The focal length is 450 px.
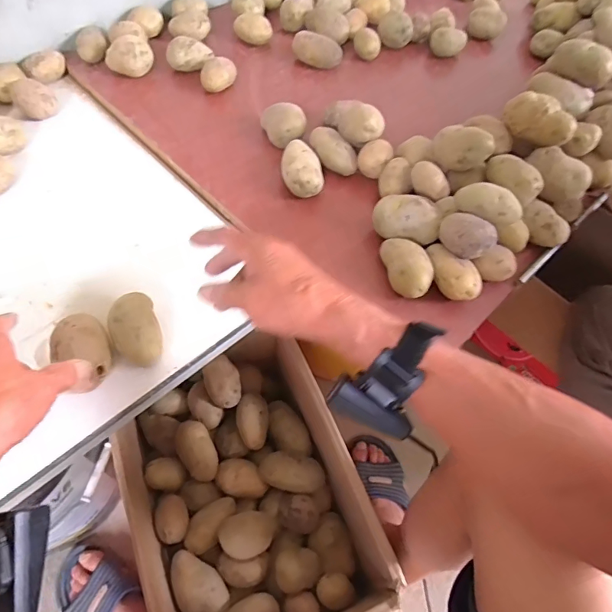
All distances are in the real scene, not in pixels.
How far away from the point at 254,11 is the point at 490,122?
480mm

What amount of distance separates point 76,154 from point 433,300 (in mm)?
536

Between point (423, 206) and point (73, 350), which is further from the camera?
point (423, 206)

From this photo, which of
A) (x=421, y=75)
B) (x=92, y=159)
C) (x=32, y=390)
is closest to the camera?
(x=32, y=390)

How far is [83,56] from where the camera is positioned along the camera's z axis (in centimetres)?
71.4

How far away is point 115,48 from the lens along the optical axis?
0.686 m

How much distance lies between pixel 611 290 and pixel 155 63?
793mm

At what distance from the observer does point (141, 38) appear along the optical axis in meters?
0.699

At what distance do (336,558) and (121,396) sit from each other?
0.378 meters

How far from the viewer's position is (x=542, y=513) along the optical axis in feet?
0.995

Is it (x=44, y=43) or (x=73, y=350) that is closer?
(x=73, y=350)

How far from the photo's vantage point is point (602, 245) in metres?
0.813

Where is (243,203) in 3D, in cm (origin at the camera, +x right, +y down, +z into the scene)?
(-8.4, -13.7, 59.7)

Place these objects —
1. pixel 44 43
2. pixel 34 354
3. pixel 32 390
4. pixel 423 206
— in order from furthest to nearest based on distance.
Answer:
pixel 44 43
pixel 423 206
pixel 34 354
pixel 32 390

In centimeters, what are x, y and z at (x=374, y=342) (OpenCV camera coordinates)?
(5.0, 2.7, 32.7)

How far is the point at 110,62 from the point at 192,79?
4.89 inches

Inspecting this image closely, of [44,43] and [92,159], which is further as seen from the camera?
[44,43]

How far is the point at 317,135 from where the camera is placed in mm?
628

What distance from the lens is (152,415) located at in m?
0.704

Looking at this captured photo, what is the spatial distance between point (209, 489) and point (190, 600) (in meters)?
0.152

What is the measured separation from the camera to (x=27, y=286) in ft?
1.712

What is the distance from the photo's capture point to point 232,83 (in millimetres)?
724

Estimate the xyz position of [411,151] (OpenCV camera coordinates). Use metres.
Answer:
(0.148, -0.216, 0.620)
